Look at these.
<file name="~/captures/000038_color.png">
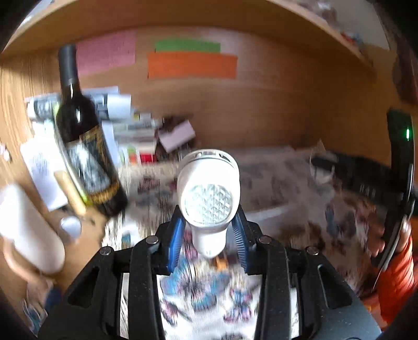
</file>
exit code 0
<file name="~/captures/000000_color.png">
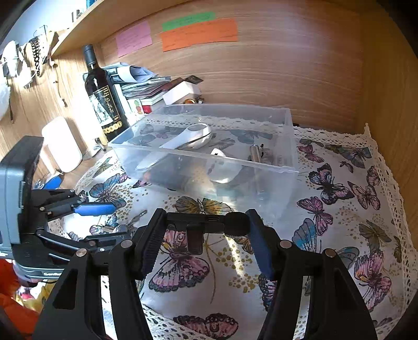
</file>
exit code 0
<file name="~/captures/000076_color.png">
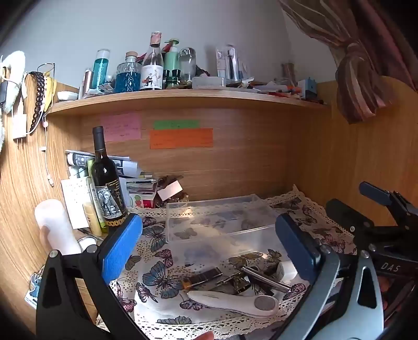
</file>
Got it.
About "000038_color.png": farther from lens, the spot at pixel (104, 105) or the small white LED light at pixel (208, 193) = spot at pixel (104, 105)
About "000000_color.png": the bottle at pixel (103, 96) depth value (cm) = 28.3
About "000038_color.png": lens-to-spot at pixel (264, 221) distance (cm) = 26.1
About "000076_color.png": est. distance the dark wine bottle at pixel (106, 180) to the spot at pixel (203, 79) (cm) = 29.3
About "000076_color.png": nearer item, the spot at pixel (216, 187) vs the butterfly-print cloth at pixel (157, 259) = butterfly-print cloth at pixel (157, 259)
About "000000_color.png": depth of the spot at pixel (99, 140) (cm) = 43.5
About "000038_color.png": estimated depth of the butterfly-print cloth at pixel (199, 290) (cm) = 16.3
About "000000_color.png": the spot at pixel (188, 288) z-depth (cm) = 12.4
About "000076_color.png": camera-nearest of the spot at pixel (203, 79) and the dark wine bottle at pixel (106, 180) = spot at pixel (203, 79)
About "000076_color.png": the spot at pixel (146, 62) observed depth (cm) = 27.6
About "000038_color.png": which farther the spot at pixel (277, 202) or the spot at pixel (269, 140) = spot at pixel (269, 140)
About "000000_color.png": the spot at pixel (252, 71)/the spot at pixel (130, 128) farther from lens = spot at pixel (252, 71)
